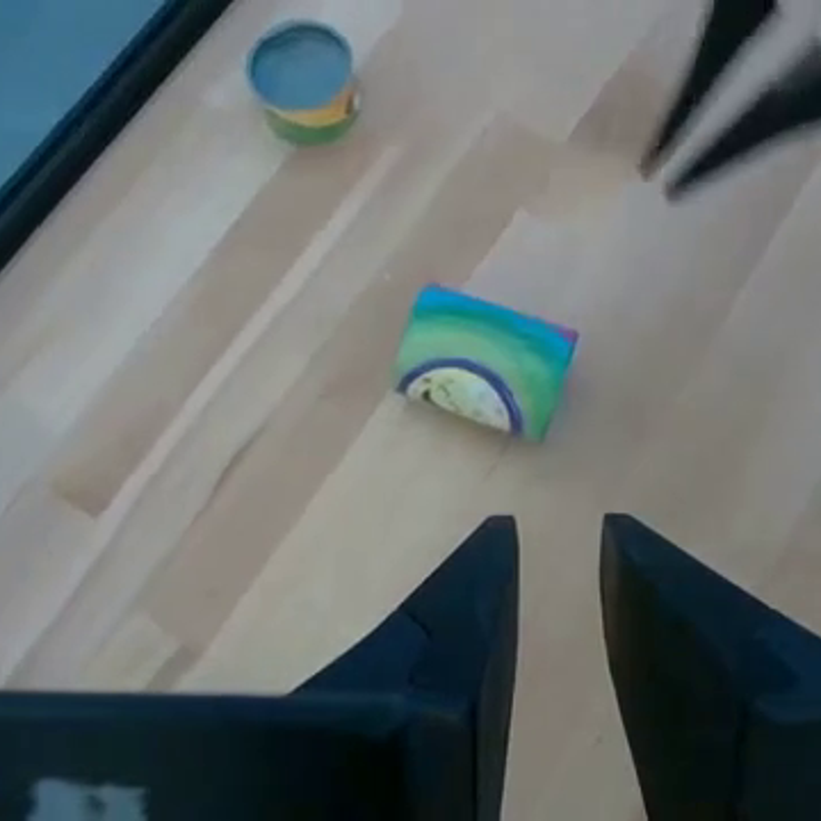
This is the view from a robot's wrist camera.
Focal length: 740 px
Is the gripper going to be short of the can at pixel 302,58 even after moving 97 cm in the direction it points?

no

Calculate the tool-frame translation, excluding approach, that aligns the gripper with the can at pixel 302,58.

left: 4.8 in, up: 4.3 in

